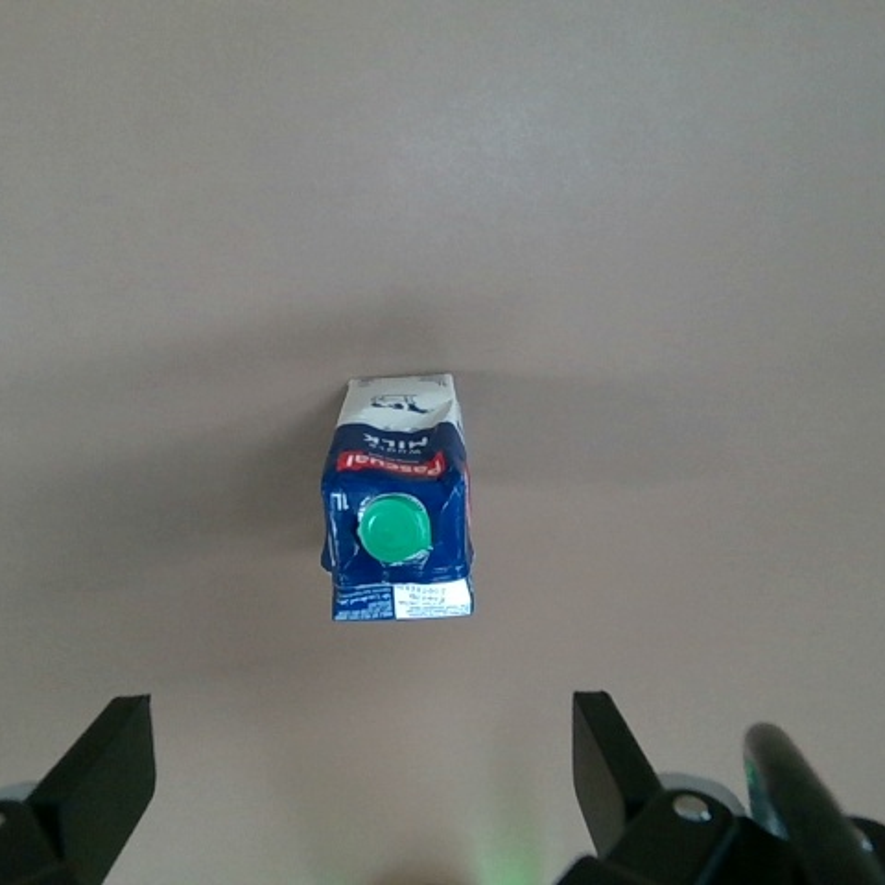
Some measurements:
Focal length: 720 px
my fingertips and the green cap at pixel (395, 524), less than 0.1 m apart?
no
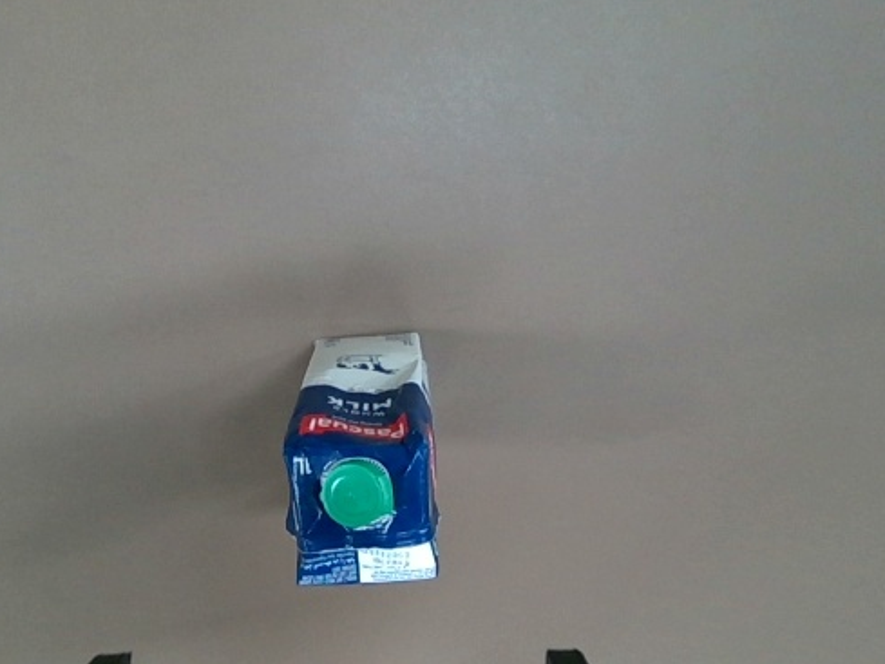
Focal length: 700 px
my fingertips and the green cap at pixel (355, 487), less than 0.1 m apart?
no
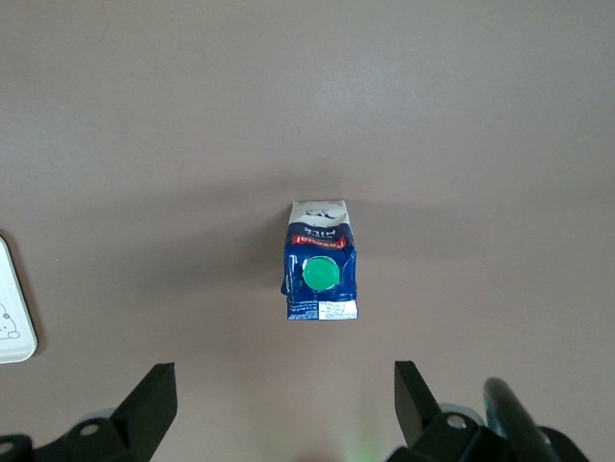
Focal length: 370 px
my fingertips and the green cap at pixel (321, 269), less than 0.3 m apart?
yes
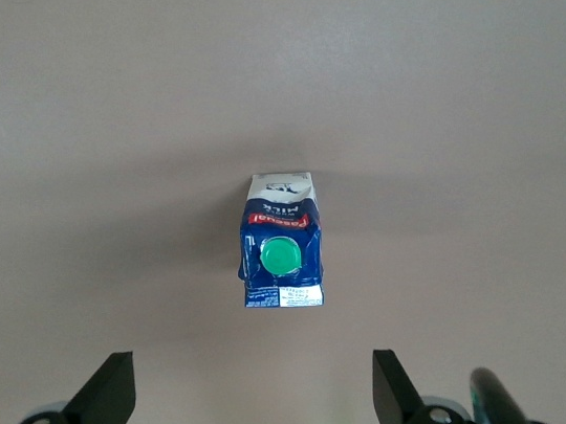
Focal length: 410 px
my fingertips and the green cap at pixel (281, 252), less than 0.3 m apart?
yes
